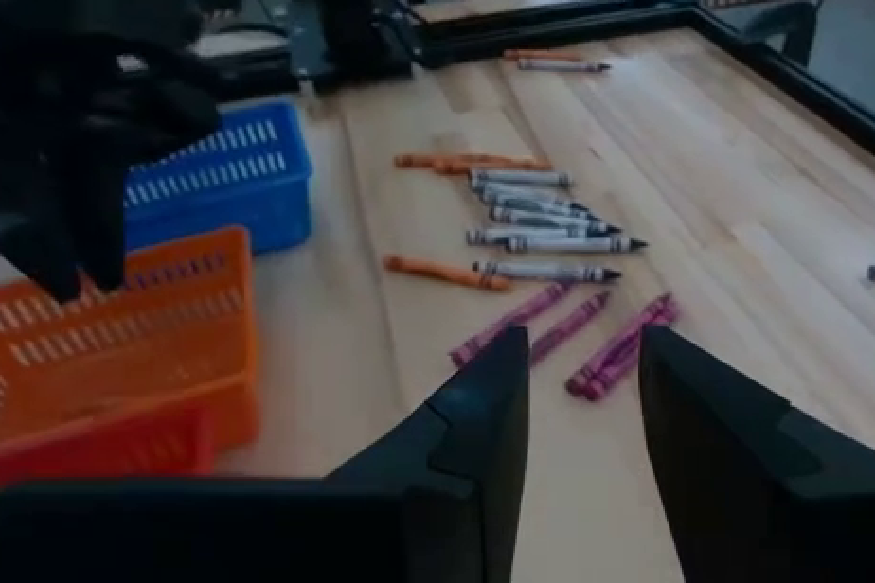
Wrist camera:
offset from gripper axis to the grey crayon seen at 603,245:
Right by 0.040 m and down by 0.086 m.
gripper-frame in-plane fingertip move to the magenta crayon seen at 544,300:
Right by 0.001 m and down by 0.104 m.
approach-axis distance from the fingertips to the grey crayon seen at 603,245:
0.280 m.
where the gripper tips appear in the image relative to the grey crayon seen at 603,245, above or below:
Below.
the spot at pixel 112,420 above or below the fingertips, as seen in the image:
Below.
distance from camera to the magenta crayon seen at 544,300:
0.366 m.
